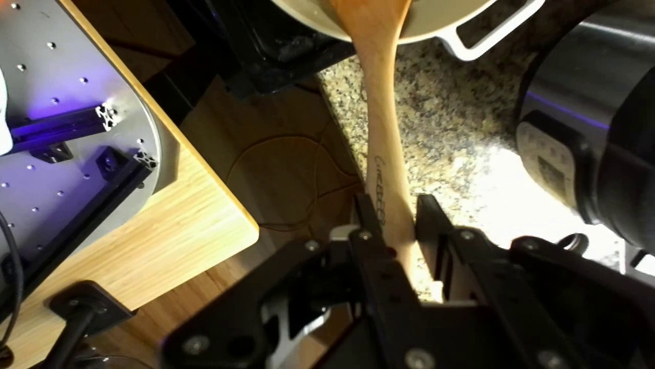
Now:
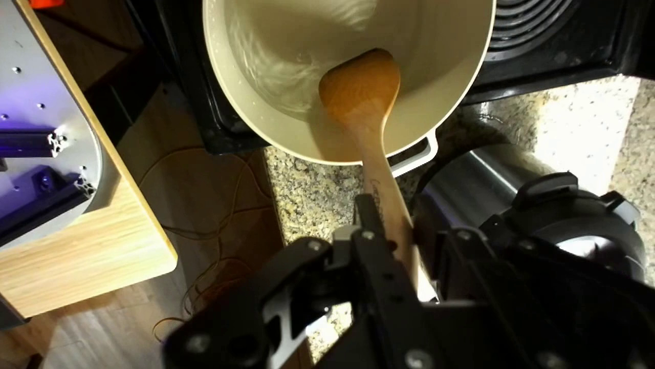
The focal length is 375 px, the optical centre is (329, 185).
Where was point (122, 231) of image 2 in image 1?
[196, 206]
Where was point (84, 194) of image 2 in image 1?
[146, 167]
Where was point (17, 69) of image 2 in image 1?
[52, 45]
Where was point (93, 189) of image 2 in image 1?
[155, 163]
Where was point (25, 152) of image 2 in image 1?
[80, 132]
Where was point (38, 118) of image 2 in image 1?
[85, 95]
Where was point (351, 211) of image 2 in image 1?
[439, 141]
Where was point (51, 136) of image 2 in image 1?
[99, 109]
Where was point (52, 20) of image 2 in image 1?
[117, 47]
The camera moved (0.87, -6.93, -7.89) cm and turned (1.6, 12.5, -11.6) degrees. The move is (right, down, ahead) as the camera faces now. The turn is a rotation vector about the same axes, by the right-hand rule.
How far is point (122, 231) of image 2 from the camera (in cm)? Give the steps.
Same point in image 1: (196, 206)
Lens distortion: small
With the camera's turn undone = (196, 206) rotated by (-1.6, -12.5, 11.6) degrees = (92, 180)
Parallax in y = 180 - 231 = -51 px
Pixels from centre = 180 - 185 = -5 px
Depth = (focal length · move down - pixels from centre · move ahead) / parallax = (375 · (-6.93) - (-5) · (-7.89)) / (-51) = (-2598.75 - 39.45) / (-51) = -2638.2 / (-51) = 51.7 cm
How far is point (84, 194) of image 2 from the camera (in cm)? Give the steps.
Same point in image 1: (146, 167)
Lens distortion: small
With the camera's turn undone = (146, 167) rotated by (-1.6, -12.5, 11.6) degrees = (40, 125)
Parallax in y = 125 - 194 = -69 px
Pixels from centre = 125 - 185 = -60 px
Depth = (focal length · move down - pixels from centre · move ahead) / parallax = (375 · (-6.93) - (-60) · (-7.89)) / (-69) = (-2598.75 - 473.4) / (-69) = -3072.15 / (-69) = 44.5 cm
